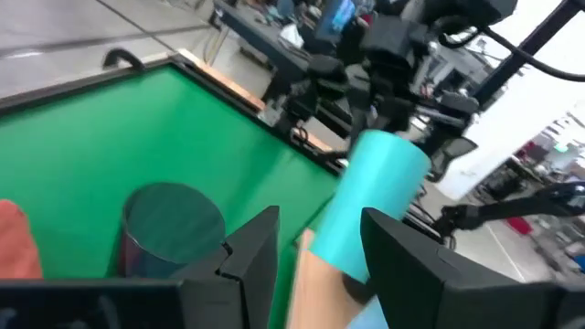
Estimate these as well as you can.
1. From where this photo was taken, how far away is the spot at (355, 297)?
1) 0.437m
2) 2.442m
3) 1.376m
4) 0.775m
1) 0.437m
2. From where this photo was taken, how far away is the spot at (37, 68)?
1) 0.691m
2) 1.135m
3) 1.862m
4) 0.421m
3) 1.862m
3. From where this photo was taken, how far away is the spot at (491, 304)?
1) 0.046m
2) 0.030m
1) 0.046m
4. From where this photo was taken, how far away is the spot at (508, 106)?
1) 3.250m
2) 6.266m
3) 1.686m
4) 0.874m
1) 3.250m
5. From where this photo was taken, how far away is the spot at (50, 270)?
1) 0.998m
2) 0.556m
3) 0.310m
3) 0.310m
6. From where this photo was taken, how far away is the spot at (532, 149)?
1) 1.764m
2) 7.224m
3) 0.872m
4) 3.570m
4) 3.570m
